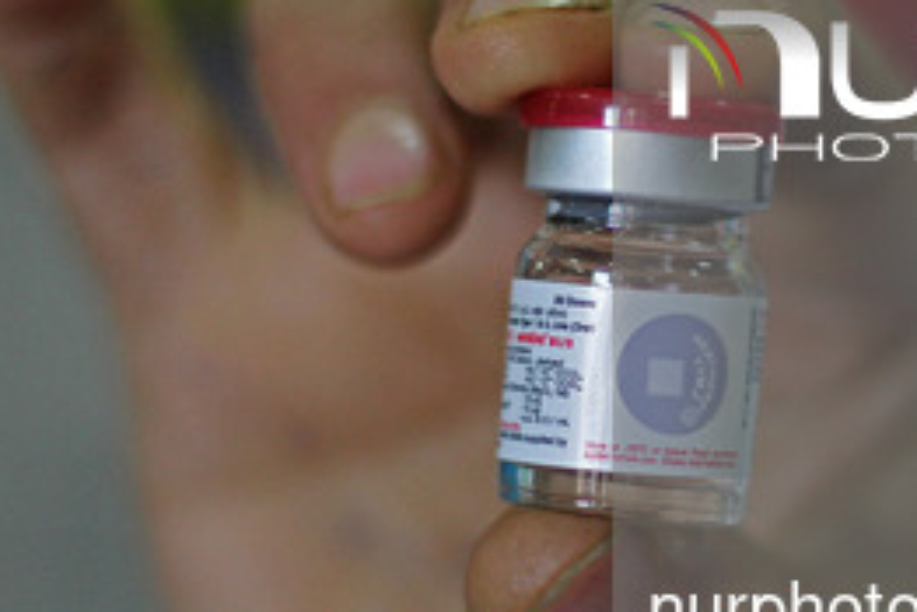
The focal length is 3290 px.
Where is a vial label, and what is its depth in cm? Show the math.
Pixel: (631, 379)
Edges: (509, 372), (754, 386)
Size in the image = sqrt((754 - 509)^2 + (386 - 372)^2) = 245 px
Real size ≈ 2.2 cm
Depth = focal length * real size / size in the image = 3290 * 2.2 / 245 = 29.5 cm
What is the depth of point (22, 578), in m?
0.342
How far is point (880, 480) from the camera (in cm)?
33.0
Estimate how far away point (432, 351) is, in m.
0.334
